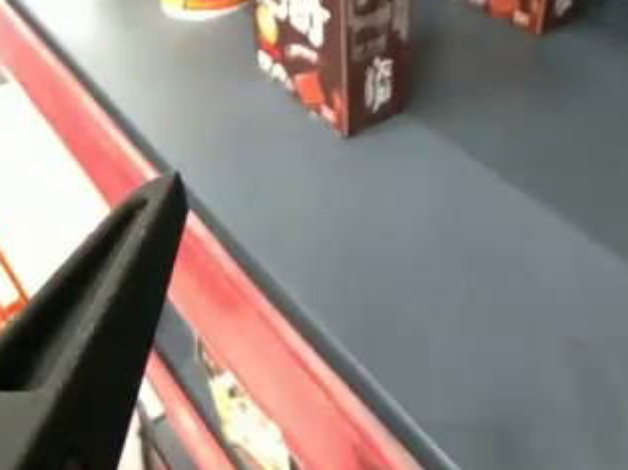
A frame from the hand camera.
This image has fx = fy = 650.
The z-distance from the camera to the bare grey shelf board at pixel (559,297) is 266 millimeters.
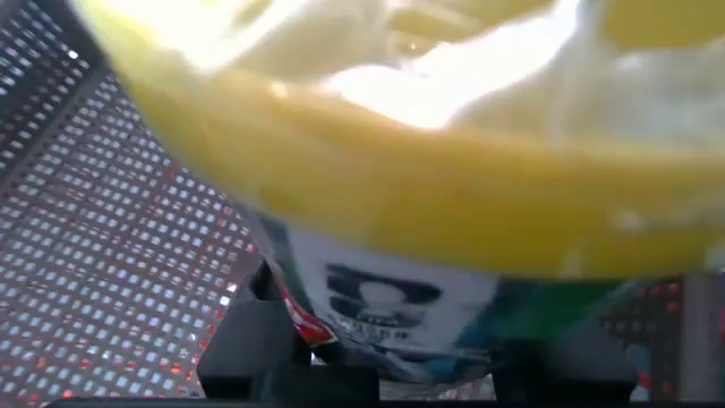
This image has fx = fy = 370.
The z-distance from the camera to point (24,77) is 320 millimeters.
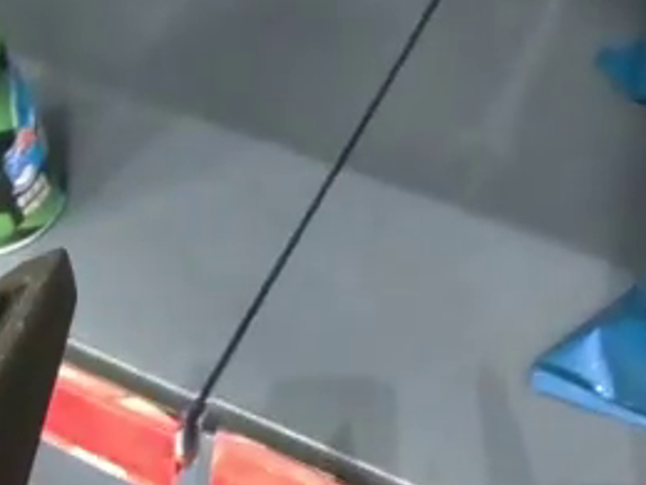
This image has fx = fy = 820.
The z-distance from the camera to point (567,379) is 284 millimeters.
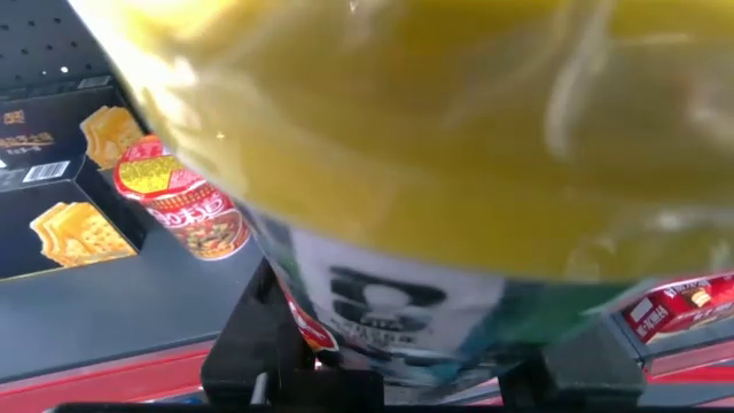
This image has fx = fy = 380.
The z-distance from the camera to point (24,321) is 325 millimeters.
